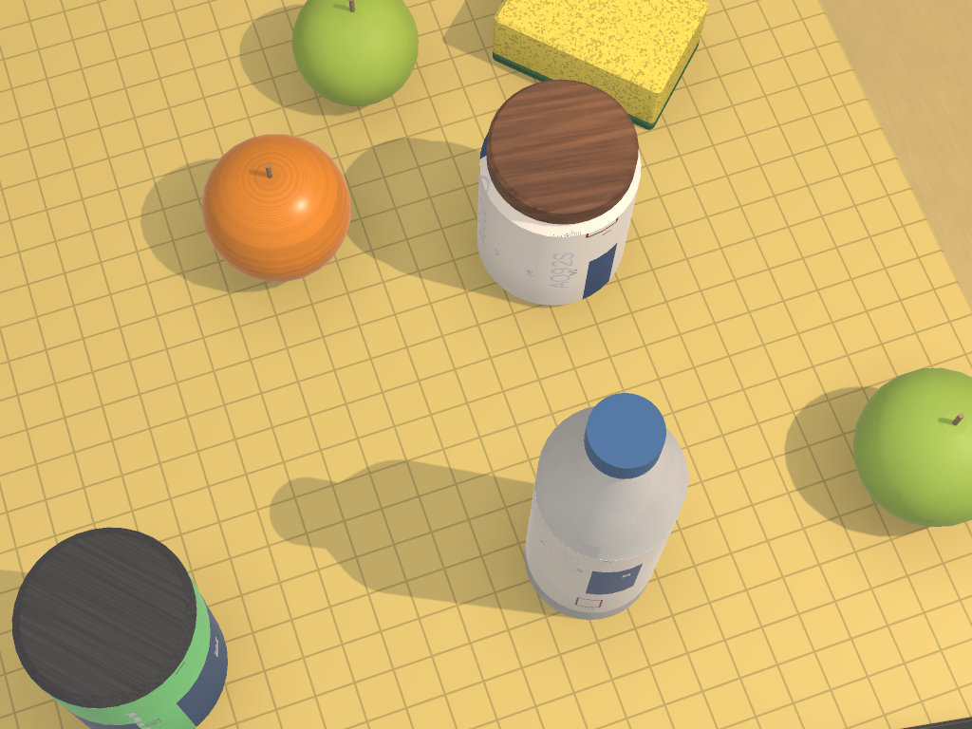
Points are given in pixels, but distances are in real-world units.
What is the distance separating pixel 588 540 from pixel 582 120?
20.7cm

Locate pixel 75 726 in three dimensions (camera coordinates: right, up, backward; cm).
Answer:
(-18.7, -16.5, -76.1)

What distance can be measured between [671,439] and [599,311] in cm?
17.9

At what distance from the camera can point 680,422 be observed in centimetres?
82.1

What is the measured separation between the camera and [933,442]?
74.9 centimetres

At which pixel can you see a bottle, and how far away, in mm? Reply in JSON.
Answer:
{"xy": [604, 506], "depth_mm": 650}

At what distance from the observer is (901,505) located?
2.508 feet

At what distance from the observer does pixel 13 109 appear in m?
0.877

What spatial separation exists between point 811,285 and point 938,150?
94.9 cm

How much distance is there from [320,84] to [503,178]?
0.477 feet

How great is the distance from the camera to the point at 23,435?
81.1 centimetres

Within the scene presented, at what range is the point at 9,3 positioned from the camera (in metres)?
0.901

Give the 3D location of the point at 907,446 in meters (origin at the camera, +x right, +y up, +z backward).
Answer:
(0.190, -0.037, -0.752)

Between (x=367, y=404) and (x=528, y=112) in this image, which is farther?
(x=367, y=404)

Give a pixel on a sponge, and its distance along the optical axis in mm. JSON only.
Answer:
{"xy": [604, 46], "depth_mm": 852}

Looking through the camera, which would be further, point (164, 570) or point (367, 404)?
point (367, 404)

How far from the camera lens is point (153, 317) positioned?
0.836 meters

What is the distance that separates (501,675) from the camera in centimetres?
77.4

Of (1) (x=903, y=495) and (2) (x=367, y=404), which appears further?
(2) (x=367, y=404)
